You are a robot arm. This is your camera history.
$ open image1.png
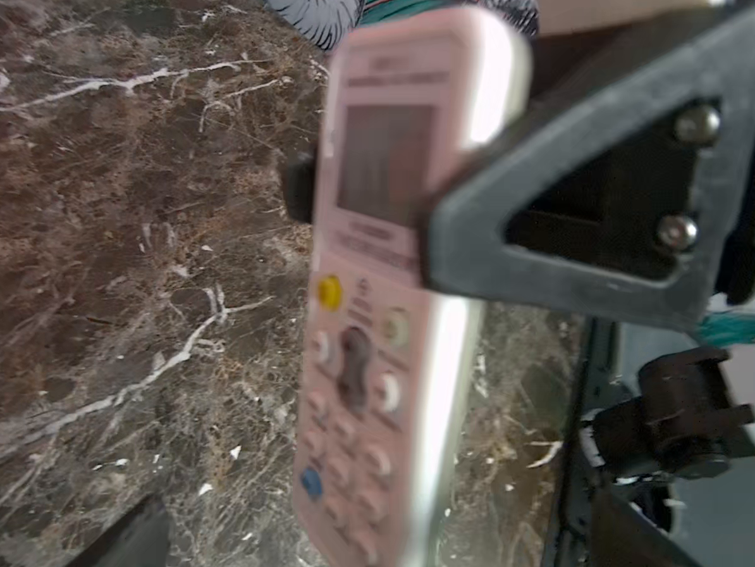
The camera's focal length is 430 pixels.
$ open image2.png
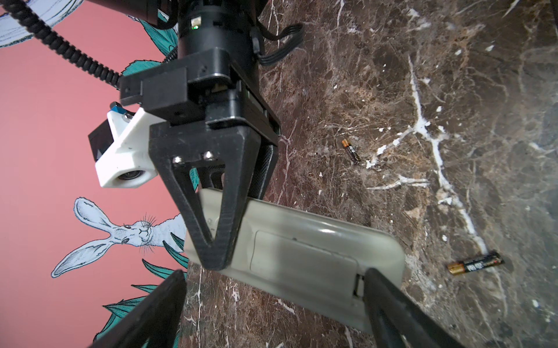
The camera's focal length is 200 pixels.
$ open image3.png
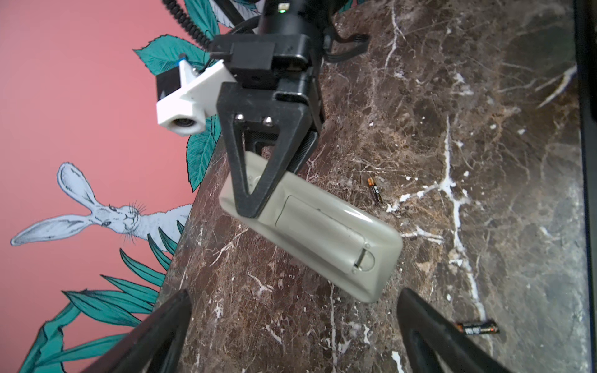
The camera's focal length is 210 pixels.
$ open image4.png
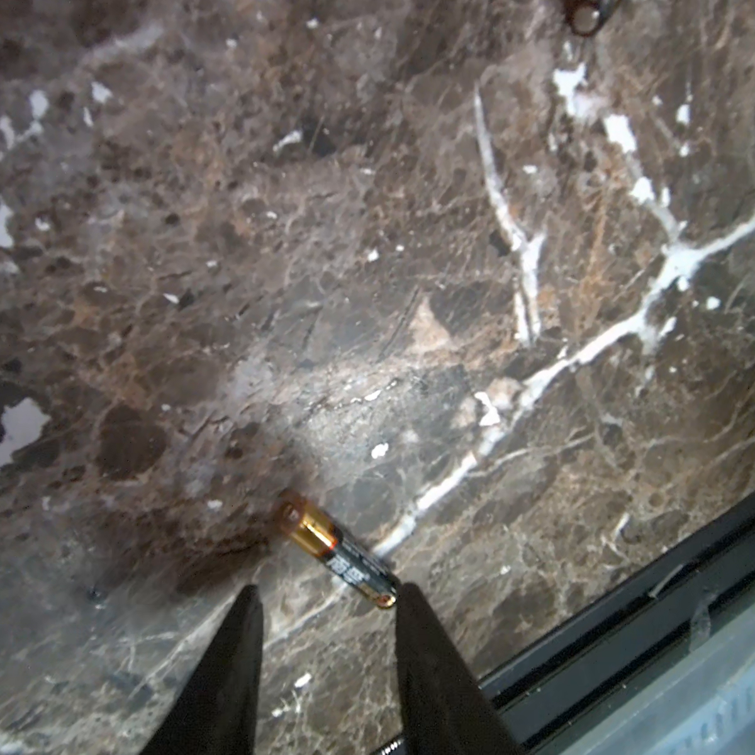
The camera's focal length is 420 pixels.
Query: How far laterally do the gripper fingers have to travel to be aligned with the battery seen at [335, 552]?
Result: right 0.004 meters
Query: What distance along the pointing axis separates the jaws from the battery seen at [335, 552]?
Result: 0.021 meters
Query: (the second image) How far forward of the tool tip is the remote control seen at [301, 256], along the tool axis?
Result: 0.013 meters
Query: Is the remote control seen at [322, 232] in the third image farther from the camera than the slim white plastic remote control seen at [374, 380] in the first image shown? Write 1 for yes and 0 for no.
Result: 1
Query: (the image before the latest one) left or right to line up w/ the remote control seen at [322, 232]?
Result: right
